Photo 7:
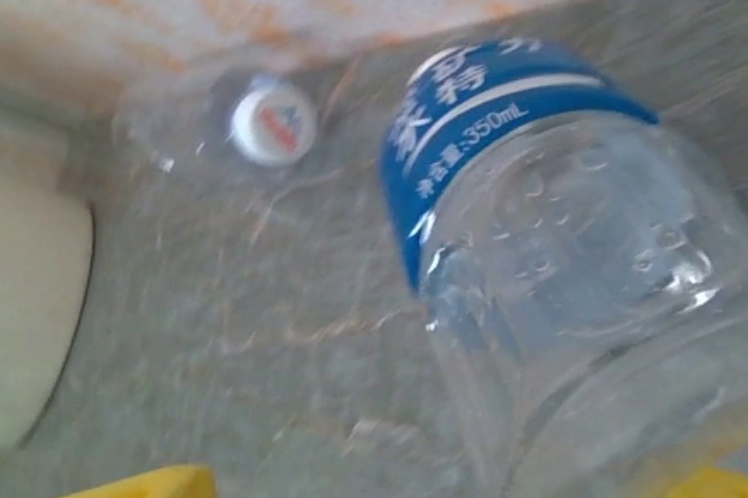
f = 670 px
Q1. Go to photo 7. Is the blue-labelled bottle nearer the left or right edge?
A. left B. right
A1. B

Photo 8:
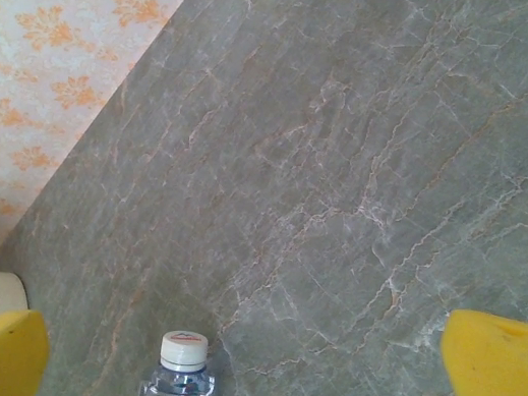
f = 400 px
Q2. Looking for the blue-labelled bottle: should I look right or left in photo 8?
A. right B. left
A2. B

